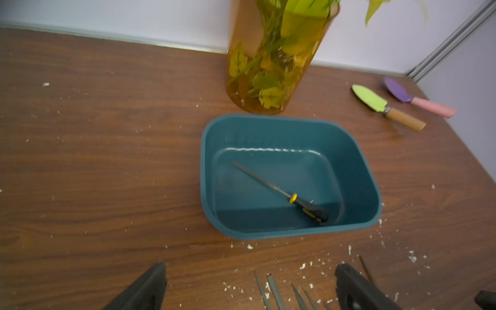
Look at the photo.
The left/right displacement of the storage box at (268, 128) relative to the tool tip is 0.032 metres right.
Ignoring sideways offset, the storage box at (268, 128) is ahead of the fingertips along the approach axis by 0.218 metres.
